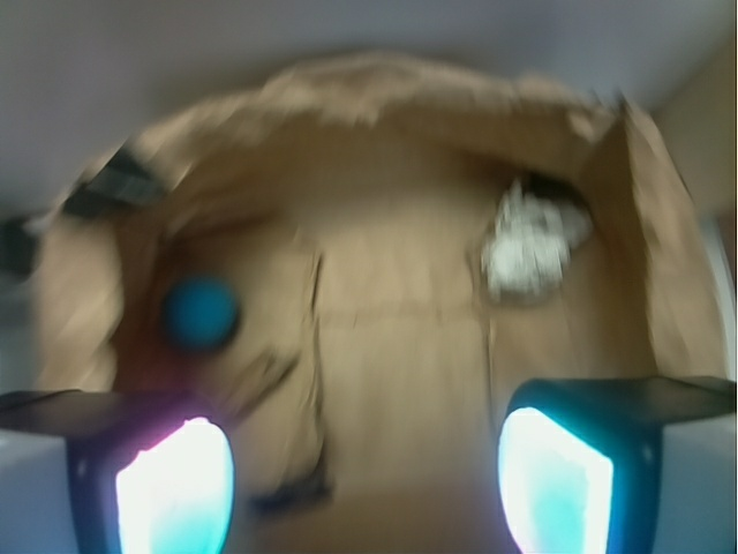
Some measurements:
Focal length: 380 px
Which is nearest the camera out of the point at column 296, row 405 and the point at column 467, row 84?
The point at column 467, row 84, it seems.
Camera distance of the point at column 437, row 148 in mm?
Depth: 215mm.
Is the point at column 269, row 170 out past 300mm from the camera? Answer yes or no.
No.
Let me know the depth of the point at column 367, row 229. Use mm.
Looks like 237mm.
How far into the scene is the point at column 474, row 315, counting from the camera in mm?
I'd estimate 226mm.
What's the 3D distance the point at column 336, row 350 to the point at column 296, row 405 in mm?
roughly 39mm
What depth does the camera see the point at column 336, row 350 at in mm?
Looks like 227mm.
